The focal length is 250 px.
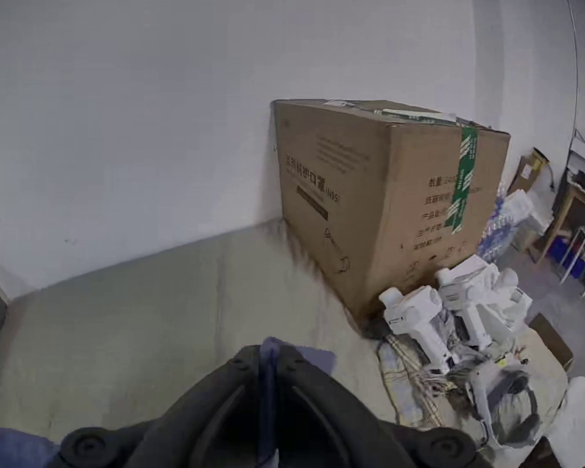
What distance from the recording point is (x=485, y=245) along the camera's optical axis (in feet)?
2.583

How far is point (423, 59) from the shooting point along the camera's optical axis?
928 millimetres

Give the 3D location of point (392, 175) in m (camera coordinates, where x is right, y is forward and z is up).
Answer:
(0.181, 0.418, 0.107)

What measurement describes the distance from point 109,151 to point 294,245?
0.766m

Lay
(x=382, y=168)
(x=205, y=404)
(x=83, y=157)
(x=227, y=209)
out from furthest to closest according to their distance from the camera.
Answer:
(x=227, y=209)
(x=83, y=157)
(x=382, y=168)
(x=205, y=404)

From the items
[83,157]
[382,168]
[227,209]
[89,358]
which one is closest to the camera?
[382,168]

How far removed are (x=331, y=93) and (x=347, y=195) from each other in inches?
22.66

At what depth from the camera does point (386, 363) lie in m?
0.507

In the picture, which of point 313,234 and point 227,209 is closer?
point 313,234

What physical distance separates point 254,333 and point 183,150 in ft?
2.161

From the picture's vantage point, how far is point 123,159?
70.6cm

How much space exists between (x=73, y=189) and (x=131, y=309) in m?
0.508

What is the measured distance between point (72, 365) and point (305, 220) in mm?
905

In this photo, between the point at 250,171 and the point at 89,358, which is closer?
the point at 89,358

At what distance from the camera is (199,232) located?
972 millimetres

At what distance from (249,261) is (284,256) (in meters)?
0.127

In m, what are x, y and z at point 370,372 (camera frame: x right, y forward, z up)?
(0.191, 0.500, -0.320)

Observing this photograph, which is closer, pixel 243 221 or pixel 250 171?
pixel 250 171

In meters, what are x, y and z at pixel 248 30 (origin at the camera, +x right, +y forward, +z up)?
(-0.128, 0.648, 0.697)

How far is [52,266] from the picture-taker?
2.389 feet

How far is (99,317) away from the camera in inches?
24.37

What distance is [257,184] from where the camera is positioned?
3.203 feet

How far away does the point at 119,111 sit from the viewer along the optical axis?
619 millimetres
